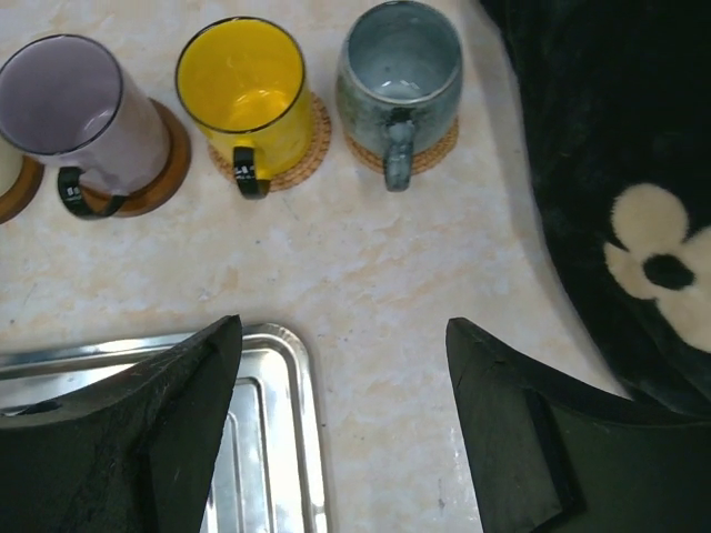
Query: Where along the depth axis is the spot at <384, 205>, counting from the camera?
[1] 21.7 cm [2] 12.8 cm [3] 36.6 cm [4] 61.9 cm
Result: 3
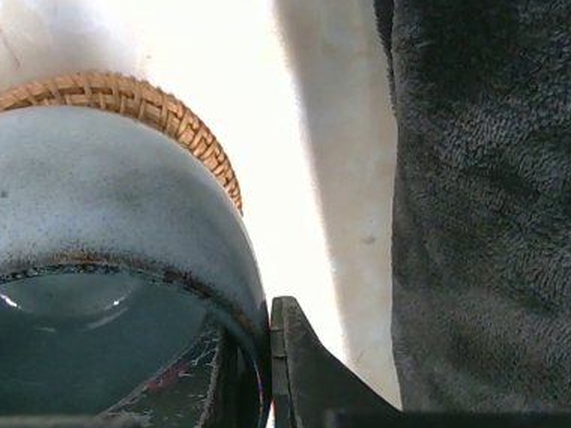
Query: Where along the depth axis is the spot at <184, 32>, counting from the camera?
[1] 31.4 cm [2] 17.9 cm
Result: 2
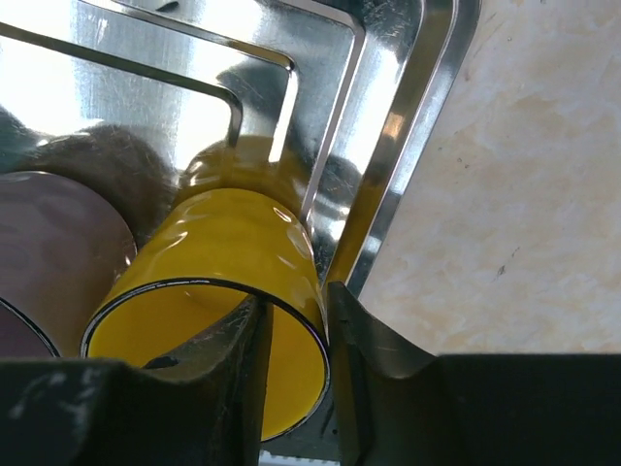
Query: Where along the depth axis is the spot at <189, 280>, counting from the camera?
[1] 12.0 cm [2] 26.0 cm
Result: 1
